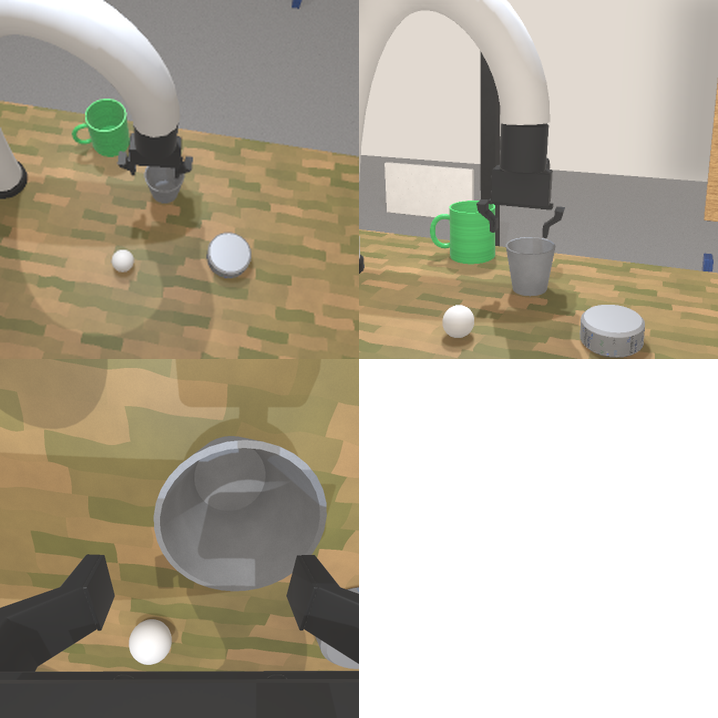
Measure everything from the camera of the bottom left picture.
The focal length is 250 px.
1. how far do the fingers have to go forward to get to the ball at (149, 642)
66 mm
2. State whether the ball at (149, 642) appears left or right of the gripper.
left
